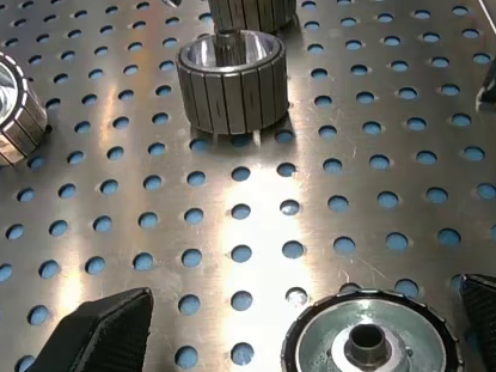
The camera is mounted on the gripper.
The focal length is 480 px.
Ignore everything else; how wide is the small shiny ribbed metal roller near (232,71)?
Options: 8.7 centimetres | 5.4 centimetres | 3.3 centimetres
3.3 centimetres
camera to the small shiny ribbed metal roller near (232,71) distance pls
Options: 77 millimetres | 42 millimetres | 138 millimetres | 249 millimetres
138 millimetres
